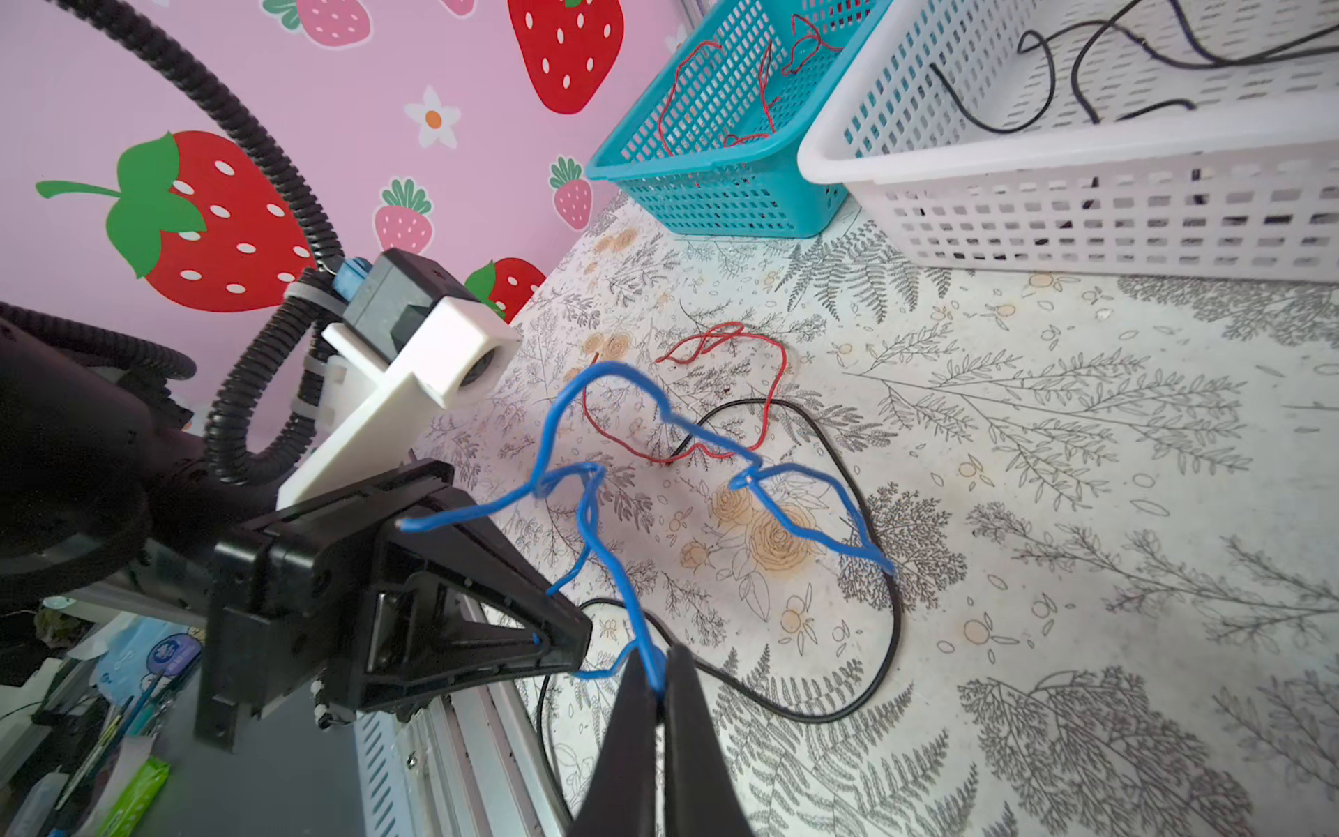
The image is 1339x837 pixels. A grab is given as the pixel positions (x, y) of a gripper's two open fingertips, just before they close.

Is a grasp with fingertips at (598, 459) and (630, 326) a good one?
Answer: No

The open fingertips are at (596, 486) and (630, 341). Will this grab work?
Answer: Yes

